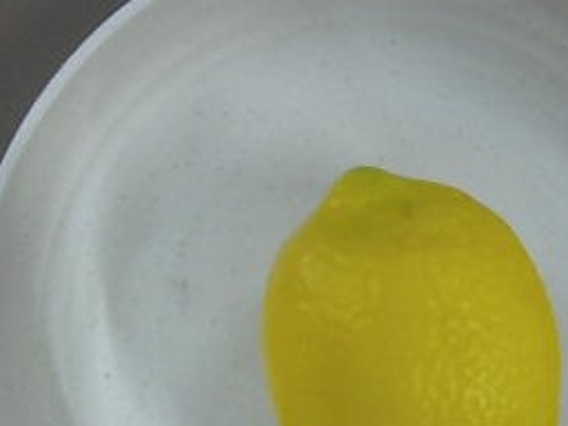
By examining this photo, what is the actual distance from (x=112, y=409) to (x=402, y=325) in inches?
3.58

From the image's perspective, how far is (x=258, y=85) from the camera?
257mm

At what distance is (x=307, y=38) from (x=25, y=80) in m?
0.07

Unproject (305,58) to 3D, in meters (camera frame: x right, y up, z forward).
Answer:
(0.005, 0.038, 0.257)

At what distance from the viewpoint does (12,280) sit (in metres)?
0.24

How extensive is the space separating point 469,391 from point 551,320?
0.03m

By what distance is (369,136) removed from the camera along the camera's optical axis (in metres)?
0.26

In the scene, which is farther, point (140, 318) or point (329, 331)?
point (140, 318)

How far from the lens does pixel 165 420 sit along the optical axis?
0.26 m

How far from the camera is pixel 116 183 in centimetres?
25.5

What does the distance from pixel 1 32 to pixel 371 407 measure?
0.13 meters

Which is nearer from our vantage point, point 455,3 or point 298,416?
point 298,416

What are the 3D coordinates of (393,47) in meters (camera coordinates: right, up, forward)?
(0.027, 0.041, 0.258)

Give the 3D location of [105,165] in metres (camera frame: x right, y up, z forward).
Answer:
(-0.043, 0.011, 0.253)

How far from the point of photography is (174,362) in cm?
25.9

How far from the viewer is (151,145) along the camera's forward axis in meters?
0.26

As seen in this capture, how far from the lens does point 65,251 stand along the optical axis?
0.25 metres

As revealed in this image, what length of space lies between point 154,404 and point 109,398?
0.037 ft

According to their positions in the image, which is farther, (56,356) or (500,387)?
(56,356)

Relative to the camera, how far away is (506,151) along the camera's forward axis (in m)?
0.26

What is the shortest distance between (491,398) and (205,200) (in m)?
0.09
